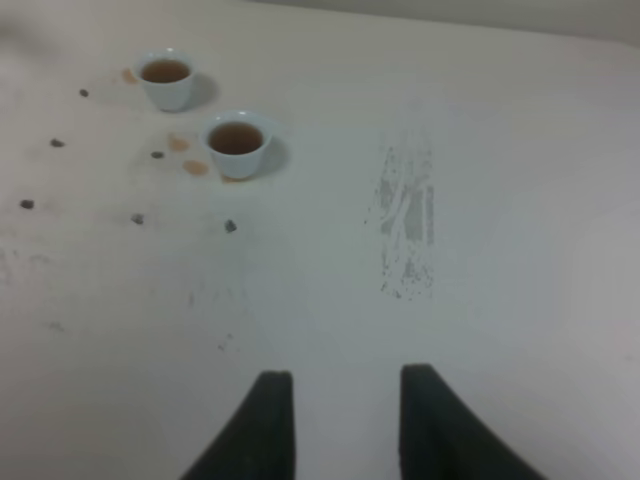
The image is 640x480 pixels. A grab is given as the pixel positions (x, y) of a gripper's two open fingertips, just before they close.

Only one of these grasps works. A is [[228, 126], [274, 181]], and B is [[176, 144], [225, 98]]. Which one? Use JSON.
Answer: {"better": "A", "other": "misses"}

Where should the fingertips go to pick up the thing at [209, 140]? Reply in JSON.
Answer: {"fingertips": [[192, 160], [284, 151]]}

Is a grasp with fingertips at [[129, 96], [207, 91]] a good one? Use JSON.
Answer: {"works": true}

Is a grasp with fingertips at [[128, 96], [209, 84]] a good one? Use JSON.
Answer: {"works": true}

